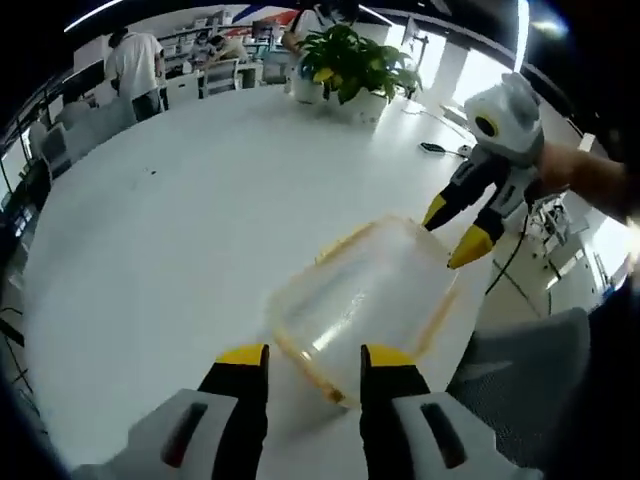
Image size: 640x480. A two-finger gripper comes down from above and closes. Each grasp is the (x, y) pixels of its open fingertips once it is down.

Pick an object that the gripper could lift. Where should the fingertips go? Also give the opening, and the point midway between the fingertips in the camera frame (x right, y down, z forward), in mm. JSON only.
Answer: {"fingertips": [[308, 271], [367, 242]], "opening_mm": 86, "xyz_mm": [27, 10, 242]}

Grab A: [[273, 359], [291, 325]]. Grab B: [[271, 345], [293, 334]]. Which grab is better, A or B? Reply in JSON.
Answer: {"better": "B", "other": "slips"}

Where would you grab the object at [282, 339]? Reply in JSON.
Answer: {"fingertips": [[259, 344], [301, 330]]}

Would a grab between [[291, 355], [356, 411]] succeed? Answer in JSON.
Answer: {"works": true}

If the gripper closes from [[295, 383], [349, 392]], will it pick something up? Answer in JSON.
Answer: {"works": true}

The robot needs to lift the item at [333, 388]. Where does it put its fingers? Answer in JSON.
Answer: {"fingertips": [[304, 396], [336, 374]]}

